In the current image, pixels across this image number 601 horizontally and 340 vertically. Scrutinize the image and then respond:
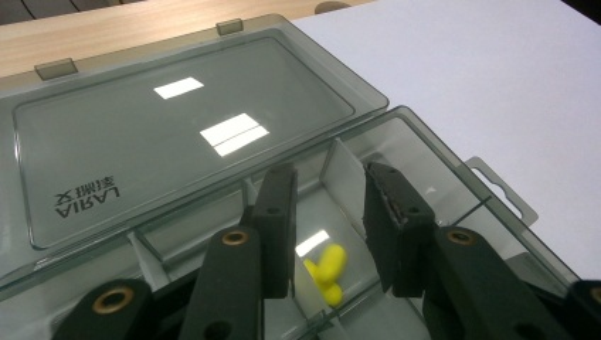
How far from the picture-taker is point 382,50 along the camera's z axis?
260mm

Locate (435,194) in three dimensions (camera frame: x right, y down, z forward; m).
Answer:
(0.076, 0.014, 0.174)

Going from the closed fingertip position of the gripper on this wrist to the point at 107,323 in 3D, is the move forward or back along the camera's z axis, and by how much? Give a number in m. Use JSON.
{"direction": "back", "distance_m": 0.065}

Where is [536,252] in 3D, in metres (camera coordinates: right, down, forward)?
(0.107, 0.038, 0.139)

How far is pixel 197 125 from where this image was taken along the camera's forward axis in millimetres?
192

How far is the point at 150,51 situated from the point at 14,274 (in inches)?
6.46

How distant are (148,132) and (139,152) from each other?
1.5 cm

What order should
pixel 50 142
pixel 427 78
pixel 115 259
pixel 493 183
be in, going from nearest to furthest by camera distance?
pixel 115 259 → pixel 50 142 → pixel 493 183 → pixel 427 78

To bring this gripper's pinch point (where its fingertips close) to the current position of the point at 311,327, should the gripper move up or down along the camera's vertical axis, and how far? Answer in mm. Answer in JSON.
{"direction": "down", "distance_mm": 62}

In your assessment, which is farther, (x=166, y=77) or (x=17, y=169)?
(x=166, y=77)

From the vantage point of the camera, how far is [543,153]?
0.222m

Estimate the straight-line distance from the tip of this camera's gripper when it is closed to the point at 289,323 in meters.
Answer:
0.071

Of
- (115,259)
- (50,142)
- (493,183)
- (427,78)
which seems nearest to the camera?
(115,259)

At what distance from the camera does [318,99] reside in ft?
0.700

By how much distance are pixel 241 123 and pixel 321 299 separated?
124mm

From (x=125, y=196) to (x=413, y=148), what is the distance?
15.5 cm

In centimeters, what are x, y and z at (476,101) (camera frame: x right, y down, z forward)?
(13.9, -5.5, 24.2)

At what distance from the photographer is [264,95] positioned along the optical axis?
0.213m

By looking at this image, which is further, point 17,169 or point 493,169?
point 493,169

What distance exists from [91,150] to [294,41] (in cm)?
16.4

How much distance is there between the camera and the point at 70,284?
0.448 feet

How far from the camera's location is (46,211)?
152 millimetres

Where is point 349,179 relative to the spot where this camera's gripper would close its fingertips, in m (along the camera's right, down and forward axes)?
(0.015, -0.003, 0.042)

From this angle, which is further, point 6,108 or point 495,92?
point 495,92

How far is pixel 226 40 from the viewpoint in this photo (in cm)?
23.3

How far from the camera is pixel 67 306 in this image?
0.133 meters

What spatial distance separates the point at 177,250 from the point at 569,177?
0.257 m
